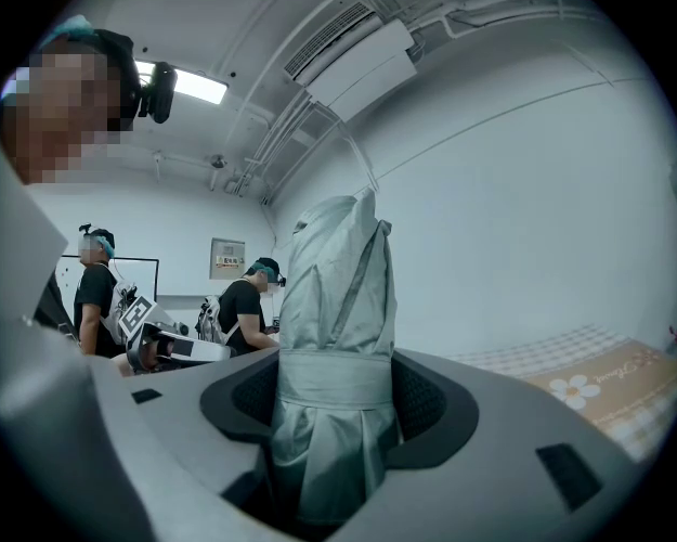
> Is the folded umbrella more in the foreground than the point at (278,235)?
Yes.
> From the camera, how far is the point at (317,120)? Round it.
About 5 ft.
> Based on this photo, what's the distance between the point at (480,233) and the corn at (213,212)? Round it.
I can't find the corn in this picture.
